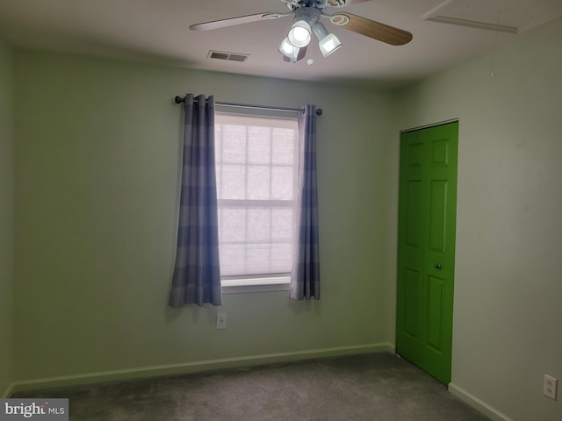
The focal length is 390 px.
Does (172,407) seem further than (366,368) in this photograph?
No

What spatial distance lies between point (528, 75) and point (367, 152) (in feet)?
4.64

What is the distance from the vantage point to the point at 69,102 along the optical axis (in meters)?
2.77

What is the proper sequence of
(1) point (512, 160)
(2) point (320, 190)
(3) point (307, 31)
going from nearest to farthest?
(3) point (307, 31), (1) point (512, 160), (2) point (320, 190)

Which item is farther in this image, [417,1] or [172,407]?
[172,407]

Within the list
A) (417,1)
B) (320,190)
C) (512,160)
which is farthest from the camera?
(320,190)

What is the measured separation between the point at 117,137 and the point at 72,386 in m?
1.82

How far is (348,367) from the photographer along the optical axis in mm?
3201

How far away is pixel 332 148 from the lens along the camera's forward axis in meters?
3.40

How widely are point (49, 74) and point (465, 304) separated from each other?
333 cm

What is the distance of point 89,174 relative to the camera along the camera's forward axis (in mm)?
2818

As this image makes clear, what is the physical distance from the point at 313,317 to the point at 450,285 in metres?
1.15

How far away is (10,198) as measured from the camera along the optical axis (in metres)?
2.62

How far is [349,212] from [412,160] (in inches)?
27.3

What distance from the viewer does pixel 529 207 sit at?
7.48 feet

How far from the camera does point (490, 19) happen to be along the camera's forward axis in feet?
6.87

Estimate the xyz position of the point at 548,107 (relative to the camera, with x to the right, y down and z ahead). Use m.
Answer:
(1.49, -0.58, 2.18)

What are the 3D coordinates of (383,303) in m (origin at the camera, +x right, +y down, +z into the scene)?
(0.94, 0.85, 3.59)

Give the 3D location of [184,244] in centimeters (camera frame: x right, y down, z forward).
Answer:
(-72, 25, 294)

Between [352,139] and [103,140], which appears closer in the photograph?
[103,140]

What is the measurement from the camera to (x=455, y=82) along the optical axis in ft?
9.31

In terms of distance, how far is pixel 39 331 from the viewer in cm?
275

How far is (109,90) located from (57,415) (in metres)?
2.19
